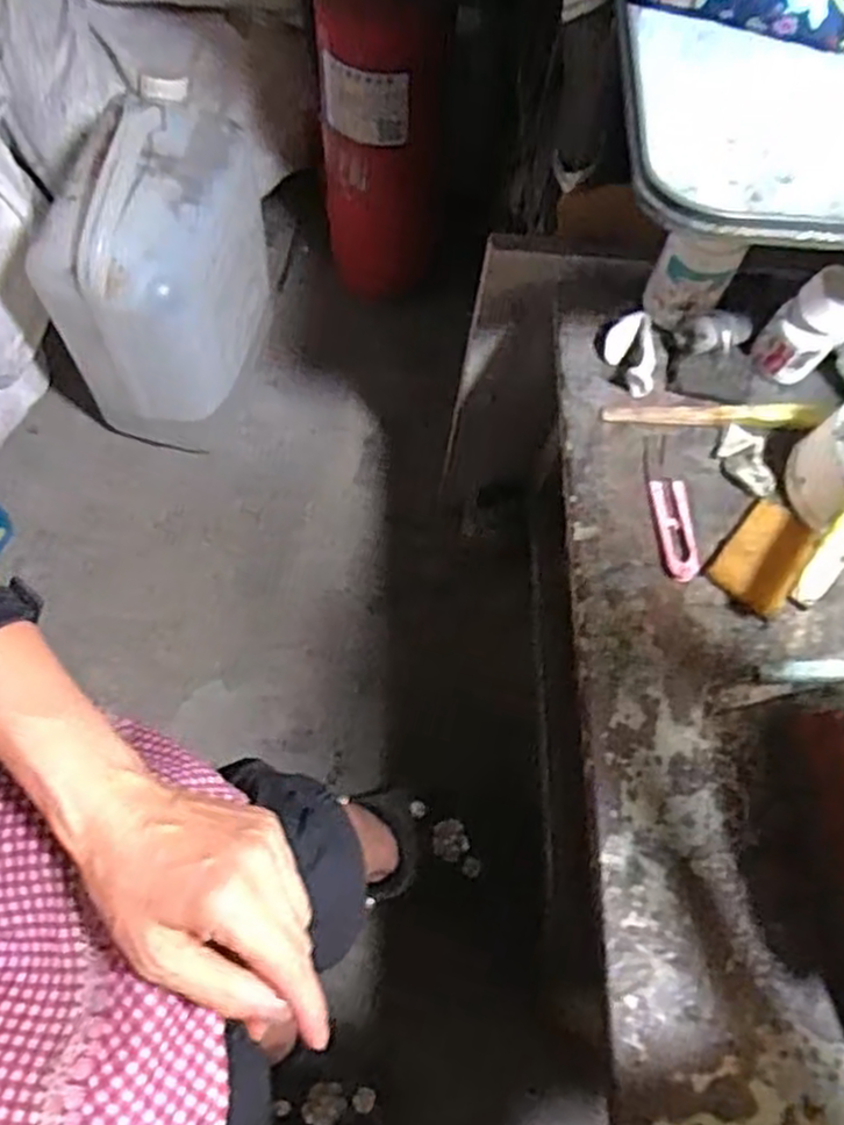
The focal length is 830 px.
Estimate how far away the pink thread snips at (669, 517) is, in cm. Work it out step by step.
Edge pixels: (655, 436), (684, 583)
Physical size: about 9.8 cm
Apparent size = sqrt((684 - 655)^2 + (583 - 436)^2) = 150 px
Depth = focal length * physical size / apparent size = 830 * 9.8 / 150 = 54.2 cm
